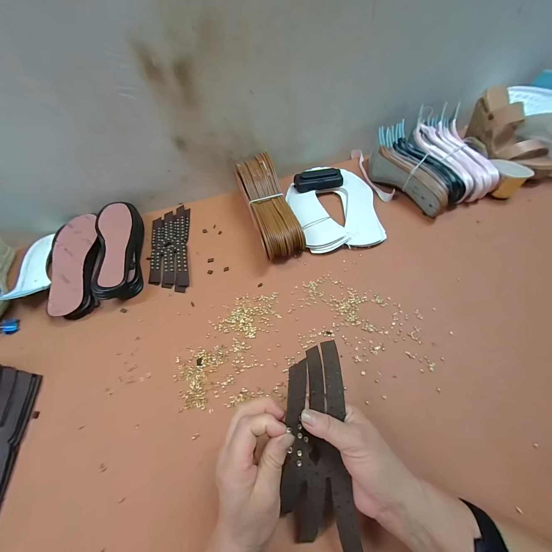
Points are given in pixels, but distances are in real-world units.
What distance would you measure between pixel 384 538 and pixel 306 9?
723mm

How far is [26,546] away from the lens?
10.63 inches

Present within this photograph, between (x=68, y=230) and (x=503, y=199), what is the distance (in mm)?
911

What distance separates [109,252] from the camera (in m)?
0.441

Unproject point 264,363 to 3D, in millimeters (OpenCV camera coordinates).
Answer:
(-17, 128, 361)

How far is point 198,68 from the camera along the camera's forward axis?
414 mm

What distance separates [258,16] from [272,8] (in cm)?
2.5

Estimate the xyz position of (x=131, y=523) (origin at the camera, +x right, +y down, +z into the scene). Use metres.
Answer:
(-0.157, 0.269, 0.266)

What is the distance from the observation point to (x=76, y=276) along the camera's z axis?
1.443 feet

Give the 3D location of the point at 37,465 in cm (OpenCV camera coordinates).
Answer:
(-29.6, 23.5, 30.5)

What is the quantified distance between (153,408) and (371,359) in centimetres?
31.2

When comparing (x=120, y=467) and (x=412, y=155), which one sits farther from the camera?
(x=412, y=155)

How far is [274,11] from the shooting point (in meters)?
0.393

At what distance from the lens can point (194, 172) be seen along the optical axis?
1.762 feet

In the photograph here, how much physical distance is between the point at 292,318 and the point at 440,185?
39.1 cm

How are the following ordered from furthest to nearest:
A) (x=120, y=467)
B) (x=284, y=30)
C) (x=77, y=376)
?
(x=284, y=30), (x=77, y=376), (x=120, y=467)

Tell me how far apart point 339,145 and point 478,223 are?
35.0 centimetres

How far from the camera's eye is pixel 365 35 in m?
0.463

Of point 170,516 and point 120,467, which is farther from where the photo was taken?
point 120,467

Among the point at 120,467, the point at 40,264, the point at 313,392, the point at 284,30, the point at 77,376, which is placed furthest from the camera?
the point at 40,264

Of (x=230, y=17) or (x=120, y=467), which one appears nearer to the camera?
(x=120, y=467)

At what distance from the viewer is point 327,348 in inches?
11.55

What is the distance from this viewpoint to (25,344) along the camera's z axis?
16.19 inches
